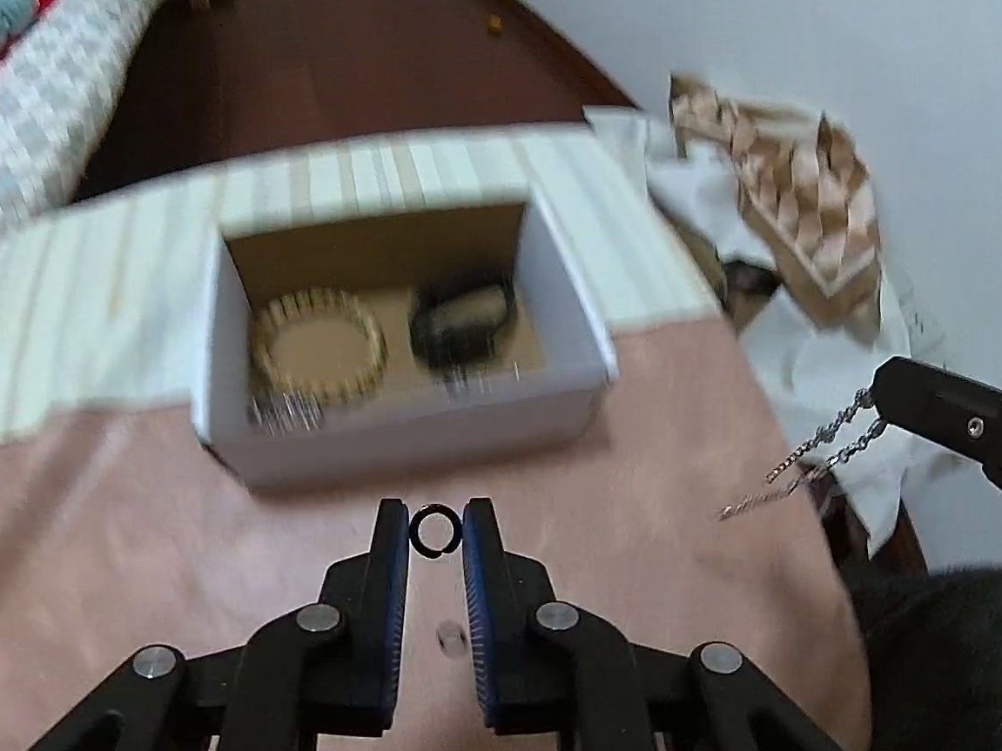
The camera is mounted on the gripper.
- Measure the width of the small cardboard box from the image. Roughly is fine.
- 0.18 meters.
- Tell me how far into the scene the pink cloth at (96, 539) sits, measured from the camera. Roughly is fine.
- 0.24 meters.
